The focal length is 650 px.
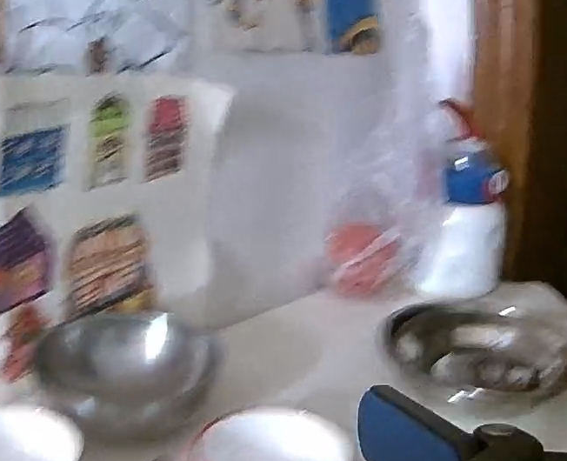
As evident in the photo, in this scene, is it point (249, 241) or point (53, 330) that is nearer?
point (53, 330)

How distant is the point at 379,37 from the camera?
2.188ft

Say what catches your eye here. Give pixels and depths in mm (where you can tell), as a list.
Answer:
- steel plate (485,351): 523 mm
- steel bowl (129,364): 426 mm
- clear bag (363,258)

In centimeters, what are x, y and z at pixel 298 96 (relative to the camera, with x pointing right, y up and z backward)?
(1.6, 12.1, -58.8)

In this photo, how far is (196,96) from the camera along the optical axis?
1.603 feet

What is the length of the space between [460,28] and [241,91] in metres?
0.31

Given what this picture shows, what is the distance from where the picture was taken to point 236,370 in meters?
0.50

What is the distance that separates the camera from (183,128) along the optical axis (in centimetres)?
49.1

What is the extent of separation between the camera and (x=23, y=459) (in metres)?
0.34

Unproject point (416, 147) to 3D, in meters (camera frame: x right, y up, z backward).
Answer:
(0.123, 0.074, -0.582)

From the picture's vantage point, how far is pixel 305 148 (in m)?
0.61

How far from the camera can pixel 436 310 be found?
1.828 ft

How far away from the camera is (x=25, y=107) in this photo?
0.39 metres

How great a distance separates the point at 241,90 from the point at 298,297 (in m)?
0.22

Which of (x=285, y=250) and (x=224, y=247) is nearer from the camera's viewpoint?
(x=224, y=247)

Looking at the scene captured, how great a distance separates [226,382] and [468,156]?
1.076ft

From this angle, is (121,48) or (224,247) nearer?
(121,48)

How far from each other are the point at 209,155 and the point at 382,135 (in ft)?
0.56
